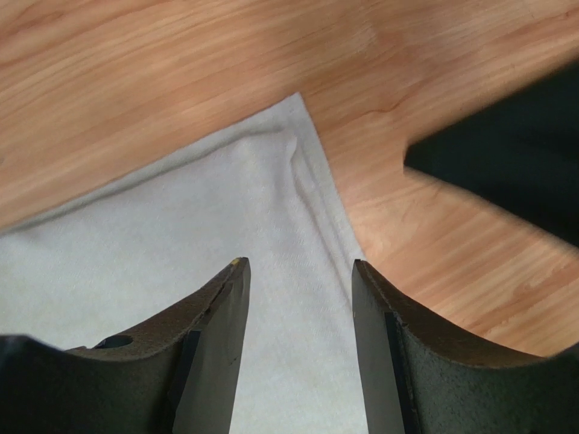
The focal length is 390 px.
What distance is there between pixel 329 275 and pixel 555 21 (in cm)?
23.7

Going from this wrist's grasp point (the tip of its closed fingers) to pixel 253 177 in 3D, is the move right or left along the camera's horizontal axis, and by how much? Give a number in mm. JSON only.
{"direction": "left", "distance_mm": 26}

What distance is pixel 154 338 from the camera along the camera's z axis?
0.249 feet

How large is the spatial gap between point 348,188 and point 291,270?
0.215ft

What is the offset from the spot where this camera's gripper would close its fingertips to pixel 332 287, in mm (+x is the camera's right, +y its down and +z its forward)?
(25, 28, 116)

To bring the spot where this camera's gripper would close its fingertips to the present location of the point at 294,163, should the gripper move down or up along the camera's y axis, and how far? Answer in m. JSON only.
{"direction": "up", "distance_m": 0.054}

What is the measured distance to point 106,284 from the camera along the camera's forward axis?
23.4 cm

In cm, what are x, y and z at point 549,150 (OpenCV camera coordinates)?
(7.6, -2.0, 11.1)

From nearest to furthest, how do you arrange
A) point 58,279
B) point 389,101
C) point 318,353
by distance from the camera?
point 58,279 < point 389,101 < point 318,353

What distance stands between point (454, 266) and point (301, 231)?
12.0 cm

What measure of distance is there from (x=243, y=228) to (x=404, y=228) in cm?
11.1

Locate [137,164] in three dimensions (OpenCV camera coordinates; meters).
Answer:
(-0.087, -0.030, 0.227)

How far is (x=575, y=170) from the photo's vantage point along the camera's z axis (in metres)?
0.109

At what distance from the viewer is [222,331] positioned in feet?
0.330

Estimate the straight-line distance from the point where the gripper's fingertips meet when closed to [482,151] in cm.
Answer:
7.5

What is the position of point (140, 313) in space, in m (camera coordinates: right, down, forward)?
(-0.091, 0.059, 0.241)

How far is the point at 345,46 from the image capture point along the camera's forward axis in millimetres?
239

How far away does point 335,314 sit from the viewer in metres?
0.269

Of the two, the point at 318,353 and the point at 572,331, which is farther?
the point at 572,331

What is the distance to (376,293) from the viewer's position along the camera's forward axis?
0.107 meters

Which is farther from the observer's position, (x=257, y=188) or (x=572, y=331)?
(x=572, y=331)

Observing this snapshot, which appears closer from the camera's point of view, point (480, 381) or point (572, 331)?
point (480, 381)

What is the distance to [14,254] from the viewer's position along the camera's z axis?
0.221 meters

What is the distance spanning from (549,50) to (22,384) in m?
0.339

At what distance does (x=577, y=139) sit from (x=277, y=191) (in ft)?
0.538

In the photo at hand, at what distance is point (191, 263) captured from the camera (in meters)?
0.242

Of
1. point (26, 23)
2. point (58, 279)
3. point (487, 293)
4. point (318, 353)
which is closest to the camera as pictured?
point (26, 23)
